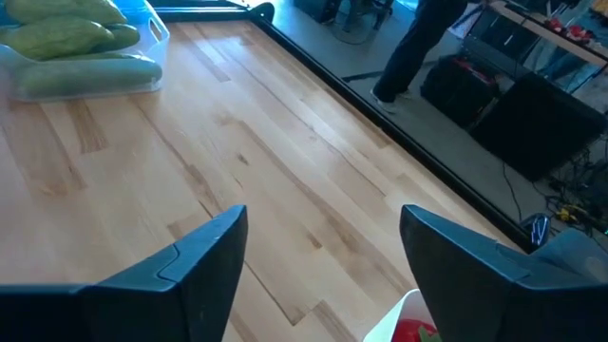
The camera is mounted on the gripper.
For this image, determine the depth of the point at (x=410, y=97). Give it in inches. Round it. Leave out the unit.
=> 105
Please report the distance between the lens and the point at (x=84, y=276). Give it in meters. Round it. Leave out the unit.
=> 0.27
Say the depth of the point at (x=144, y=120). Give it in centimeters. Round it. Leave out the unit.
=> 41
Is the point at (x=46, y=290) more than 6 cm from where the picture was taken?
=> no
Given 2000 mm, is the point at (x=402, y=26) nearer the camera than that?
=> no
